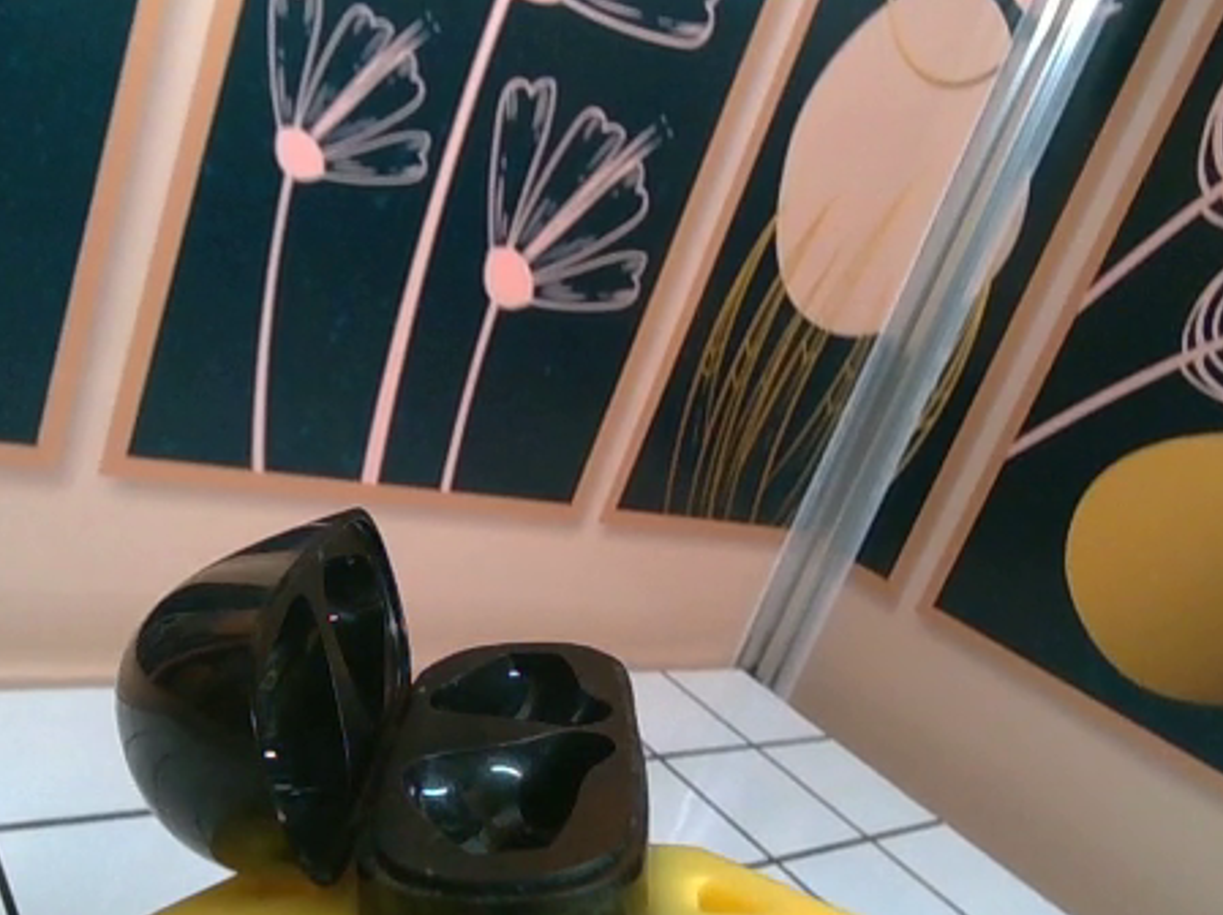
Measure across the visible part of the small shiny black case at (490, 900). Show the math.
True size ≈ 1.9 cm
Opposite edges: (361, 903), (644, 897)
Size in pixels = √((644 − 361)² + (903 − 897)²) = 283 px
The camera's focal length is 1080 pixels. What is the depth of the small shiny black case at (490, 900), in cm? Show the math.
Depth = focal length × true size ÷ size in pixels = 1080 × 1.9 ÷ 283 = 7.3 cm
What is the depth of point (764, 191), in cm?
70.8
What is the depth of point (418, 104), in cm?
54.2
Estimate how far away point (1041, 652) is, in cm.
76.9
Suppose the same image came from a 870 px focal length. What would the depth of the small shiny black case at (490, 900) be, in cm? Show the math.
Depth = focal length × true size ÷ size in pixels = 870 × 1.9 ÷ 283 = 5.8 cm
